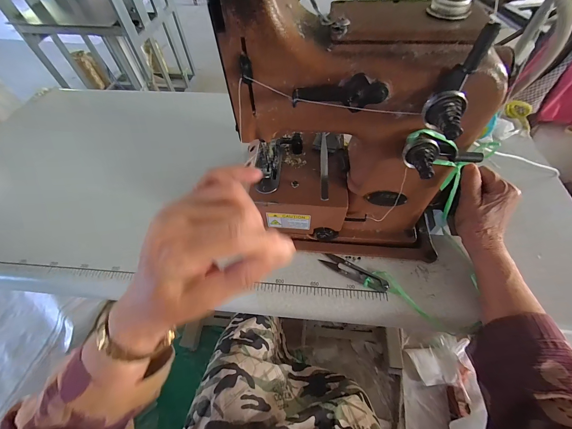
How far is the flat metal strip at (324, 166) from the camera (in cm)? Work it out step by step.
Edges: (324, 132), (324, 200)
True size ~ 9.2 cm
Apparent size = 200 - 132 = 68 px
Focal length ~ 250 px
Depth = focal length * true size / apparent size = 250 * 9.2 / 68 = 33.8 cm
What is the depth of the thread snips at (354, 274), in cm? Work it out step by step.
Edges: (319, 259), (385, 292)
True size ~ 10.8 cm
Apparent size = sqrt((385 - 319)**2 + (292 - 259)**2) = 74 px
Depth = focal length * true size / apparent size = 250 * 10.8 / 74 = 36.5 cm
